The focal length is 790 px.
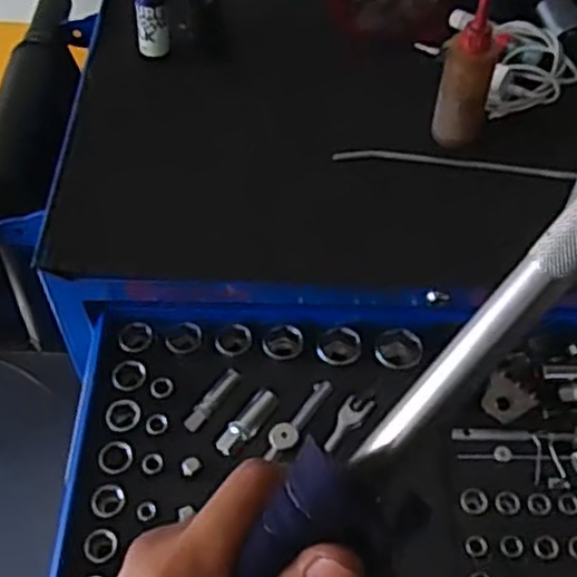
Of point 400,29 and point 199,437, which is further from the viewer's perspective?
point 400,29

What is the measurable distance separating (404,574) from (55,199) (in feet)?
1.343

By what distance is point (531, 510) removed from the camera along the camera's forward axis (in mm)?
604

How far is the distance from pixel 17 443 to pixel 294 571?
1.467 meters

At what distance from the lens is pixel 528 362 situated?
27.15 inches

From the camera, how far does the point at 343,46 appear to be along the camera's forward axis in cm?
87.3

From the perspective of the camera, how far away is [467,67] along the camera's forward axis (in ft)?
2.153

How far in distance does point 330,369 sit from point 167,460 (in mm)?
158

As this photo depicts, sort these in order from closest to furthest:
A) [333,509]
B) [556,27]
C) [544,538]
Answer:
[333,509] < [544,538] < [556,27]

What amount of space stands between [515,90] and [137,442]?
46.6cm

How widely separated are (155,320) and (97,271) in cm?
7.6

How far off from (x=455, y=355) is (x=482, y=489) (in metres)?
0.394

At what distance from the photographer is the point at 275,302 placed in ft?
2.308

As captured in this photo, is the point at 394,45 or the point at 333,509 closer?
the point at 333,509

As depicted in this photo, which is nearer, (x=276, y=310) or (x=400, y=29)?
(x=276, y=310)

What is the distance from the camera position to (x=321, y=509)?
25.0cm

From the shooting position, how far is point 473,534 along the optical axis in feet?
1.942

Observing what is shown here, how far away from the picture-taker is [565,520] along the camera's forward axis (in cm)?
59.7

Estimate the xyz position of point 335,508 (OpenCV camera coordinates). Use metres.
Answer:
(0.015, 0.069, 0.249)

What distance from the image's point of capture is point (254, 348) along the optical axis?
2.254 feet

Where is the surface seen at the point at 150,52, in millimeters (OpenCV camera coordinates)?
(-137, -235, 780)

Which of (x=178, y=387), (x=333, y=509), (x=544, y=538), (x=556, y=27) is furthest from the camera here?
(x=556, y=27)

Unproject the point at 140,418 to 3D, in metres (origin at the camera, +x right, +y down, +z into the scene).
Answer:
(-0.119, 0.104, 0.637)
